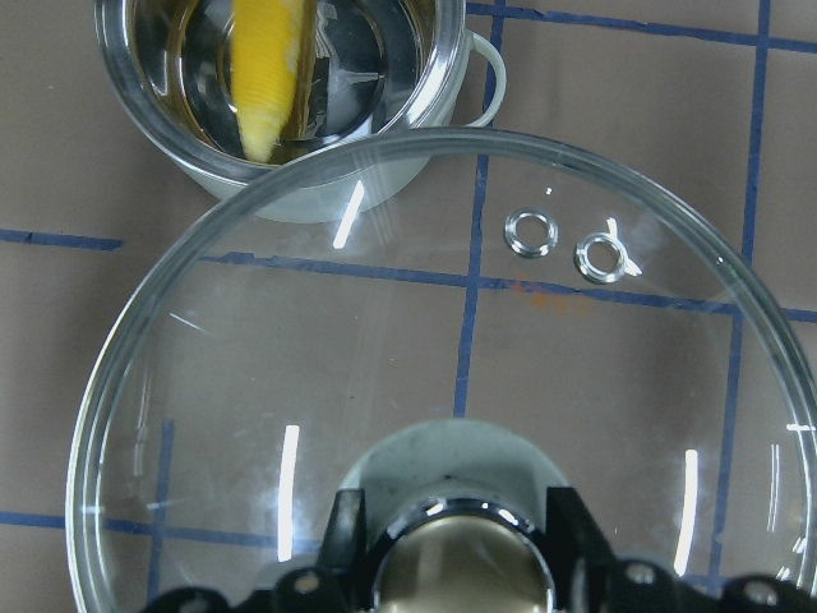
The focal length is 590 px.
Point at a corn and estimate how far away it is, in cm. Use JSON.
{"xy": [268, 26], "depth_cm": 41.2}
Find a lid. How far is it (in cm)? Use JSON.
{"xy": [534, 293], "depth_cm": 51.5}
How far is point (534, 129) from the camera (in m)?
0.518
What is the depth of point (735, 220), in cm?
52.0
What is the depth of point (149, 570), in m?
0.448
